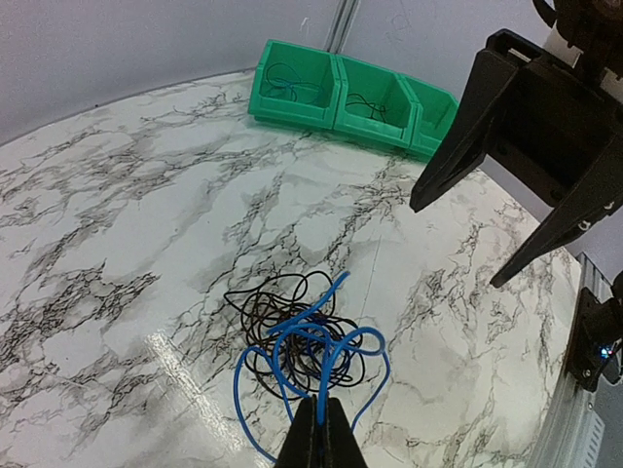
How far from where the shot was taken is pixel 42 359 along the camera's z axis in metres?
0.189

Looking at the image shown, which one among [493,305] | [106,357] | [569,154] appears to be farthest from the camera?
[493,305]

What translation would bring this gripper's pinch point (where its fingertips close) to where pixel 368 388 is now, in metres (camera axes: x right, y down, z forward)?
(0.042, 0.072, 0.165)

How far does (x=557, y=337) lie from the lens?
35.2cm

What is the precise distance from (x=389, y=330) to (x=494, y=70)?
0.243 m

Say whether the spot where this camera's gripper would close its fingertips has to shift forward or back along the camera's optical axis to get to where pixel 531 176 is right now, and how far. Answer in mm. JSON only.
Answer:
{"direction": "forward", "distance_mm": 54}

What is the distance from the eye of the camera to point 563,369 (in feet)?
1.057

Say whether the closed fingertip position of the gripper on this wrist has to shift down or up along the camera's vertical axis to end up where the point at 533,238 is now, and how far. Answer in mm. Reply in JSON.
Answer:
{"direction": "up", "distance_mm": 54}

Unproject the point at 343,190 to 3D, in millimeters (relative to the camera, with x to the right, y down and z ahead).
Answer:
(32, -62, 407)

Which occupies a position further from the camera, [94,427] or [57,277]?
[57,277]

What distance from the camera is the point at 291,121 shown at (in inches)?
17.14

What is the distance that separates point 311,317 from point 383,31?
0.644 m

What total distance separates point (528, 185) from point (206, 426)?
10.31 inches

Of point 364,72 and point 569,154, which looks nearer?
point 569,154

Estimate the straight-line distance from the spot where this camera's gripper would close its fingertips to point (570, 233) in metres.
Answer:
0.139

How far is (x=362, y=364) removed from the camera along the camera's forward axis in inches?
10.68

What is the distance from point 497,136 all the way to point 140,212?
319mm

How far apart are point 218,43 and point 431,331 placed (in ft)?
1.866

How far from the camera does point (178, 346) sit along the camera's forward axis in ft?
0.779

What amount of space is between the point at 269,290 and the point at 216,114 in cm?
29.2

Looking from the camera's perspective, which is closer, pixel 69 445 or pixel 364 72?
pixel 69 445

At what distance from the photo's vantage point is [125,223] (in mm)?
291

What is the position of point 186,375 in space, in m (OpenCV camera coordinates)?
(-0.101, 0.104, 0.225)

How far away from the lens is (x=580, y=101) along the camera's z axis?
0.100 metres

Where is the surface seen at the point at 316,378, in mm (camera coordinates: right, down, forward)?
(-1, 112, 251)

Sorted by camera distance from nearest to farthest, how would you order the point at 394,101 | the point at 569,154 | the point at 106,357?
the point at 569,154
the point at 106,357
the point at 394,101

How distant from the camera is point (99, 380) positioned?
0.653 ft
